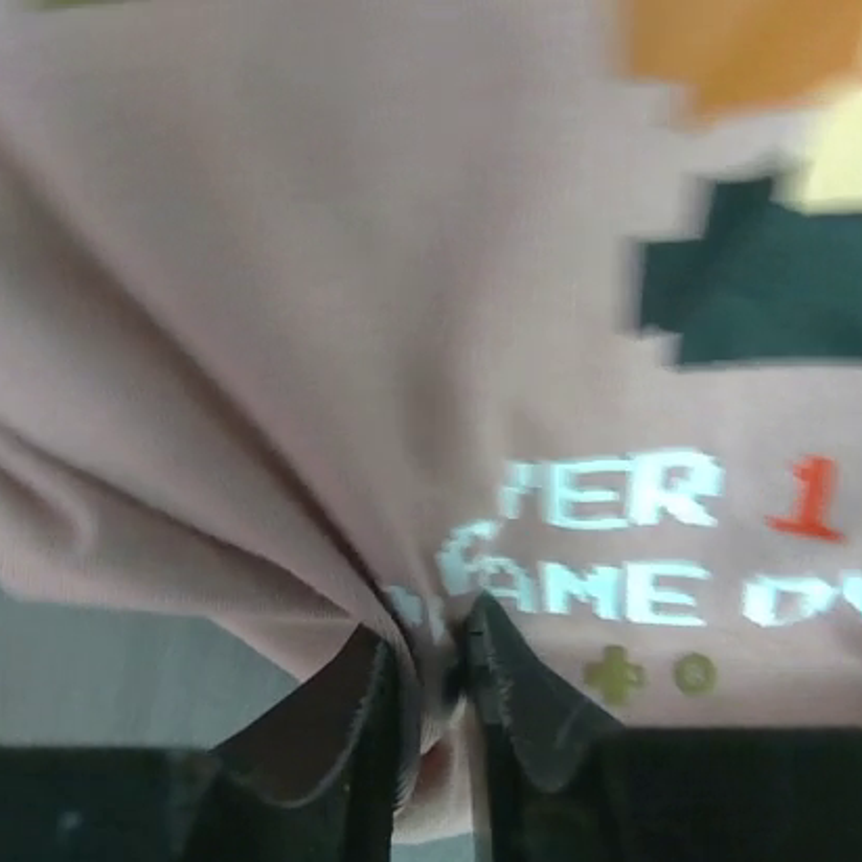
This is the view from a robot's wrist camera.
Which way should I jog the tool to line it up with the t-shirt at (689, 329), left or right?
right
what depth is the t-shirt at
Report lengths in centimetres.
11.5 cm
